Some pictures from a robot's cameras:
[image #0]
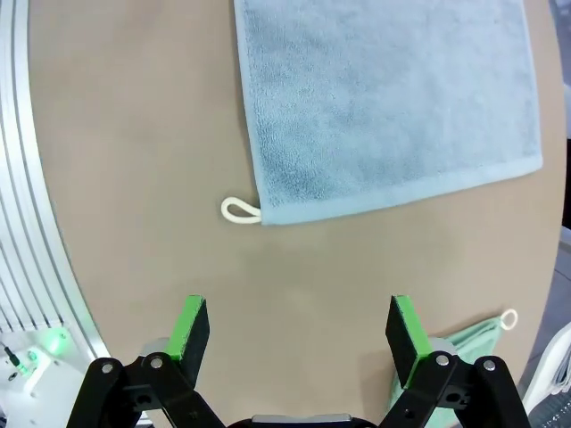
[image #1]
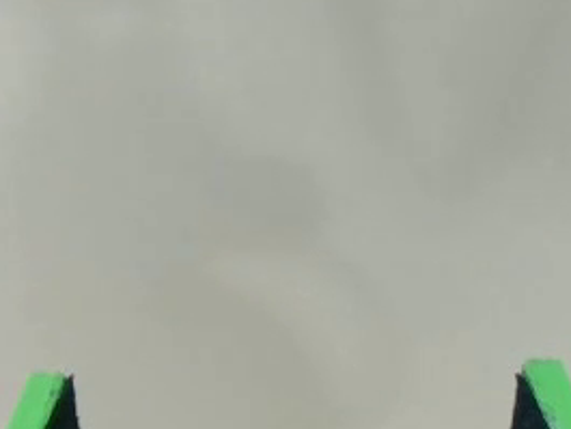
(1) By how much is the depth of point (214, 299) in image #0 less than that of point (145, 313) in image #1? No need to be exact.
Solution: 3 inches
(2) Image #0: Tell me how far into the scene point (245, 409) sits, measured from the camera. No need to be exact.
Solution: 12 inches
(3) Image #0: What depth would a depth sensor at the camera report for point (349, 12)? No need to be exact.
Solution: 9 inches
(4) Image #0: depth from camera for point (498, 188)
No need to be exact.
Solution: 12 inches
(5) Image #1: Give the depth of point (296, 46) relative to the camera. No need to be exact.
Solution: 14 inches
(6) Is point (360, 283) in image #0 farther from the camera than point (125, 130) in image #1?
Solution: No
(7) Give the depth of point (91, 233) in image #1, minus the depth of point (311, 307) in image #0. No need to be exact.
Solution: 3 inches
